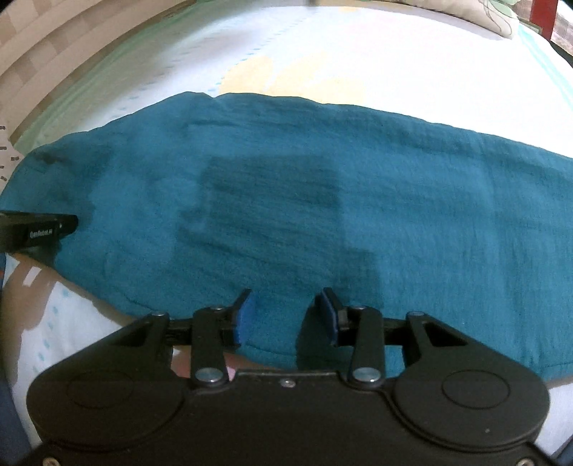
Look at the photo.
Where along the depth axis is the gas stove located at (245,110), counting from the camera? Not in this picture.
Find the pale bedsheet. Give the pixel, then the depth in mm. (376,60), 255 millimetres
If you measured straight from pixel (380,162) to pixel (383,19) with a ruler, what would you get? 456 millimetres.
